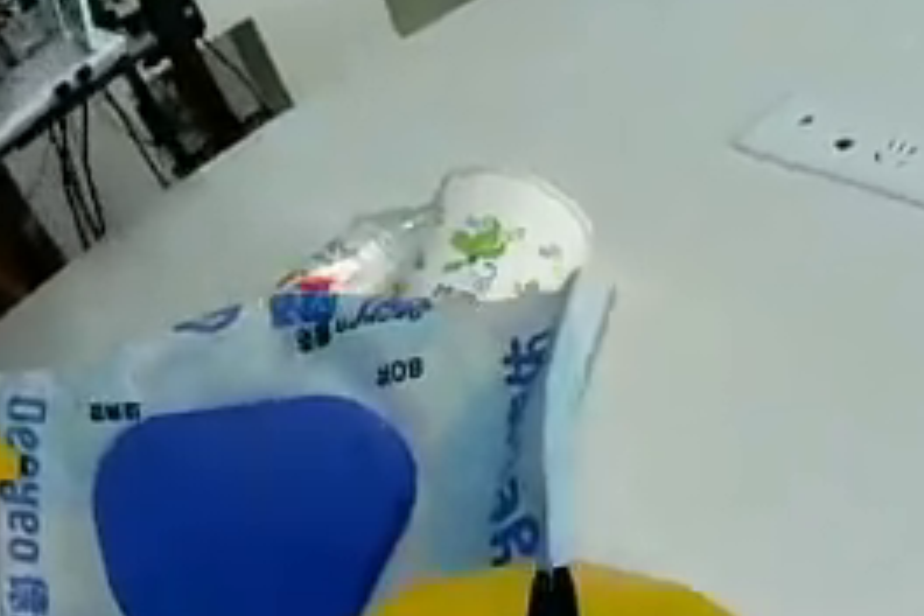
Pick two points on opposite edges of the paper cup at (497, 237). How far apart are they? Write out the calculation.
Physical size ~ 6.6 cm
Edges: (430, 227), (586, 251)
Size in the image = sqrt((586 - 430)**2 + (251 - 227)**2) = 158 px
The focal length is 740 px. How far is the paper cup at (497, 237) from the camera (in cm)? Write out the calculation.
Distance = focal length * physical size / size in the image = 740 * 6.6 / 158 = 30.9 cm
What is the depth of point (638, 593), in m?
0.095
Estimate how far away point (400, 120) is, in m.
0.570
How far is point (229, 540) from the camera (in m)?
0.169
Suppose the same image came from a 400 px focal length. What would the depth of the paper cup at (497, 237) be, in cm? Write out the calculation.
Distance = focal length * physical size / size in the image = 400 * 6.6 / 158 = 16.7 cm
